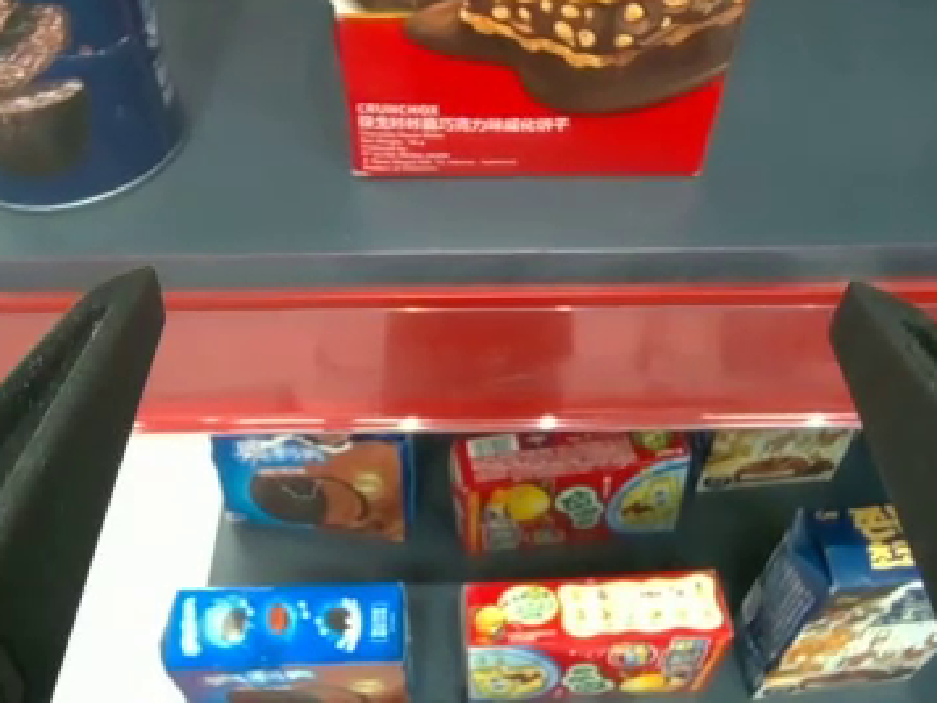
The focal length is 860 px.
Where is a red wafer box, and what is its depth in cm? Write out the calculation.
Pixel: (614, 633)
Edge pixels: (468, 644), (731, 629)
Size in the image = sqrt((731 - 468)^2 + (644 - 629)^2) = 263 px
True size ≈ 15.1 cm
Depth = focal length * true size / size in the image = 860 * 15.1 / 263 = 49.4 cm
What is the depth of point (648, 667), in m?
0.51
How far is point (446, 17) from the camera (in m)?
0.20
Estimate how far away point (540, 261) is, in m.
0.21
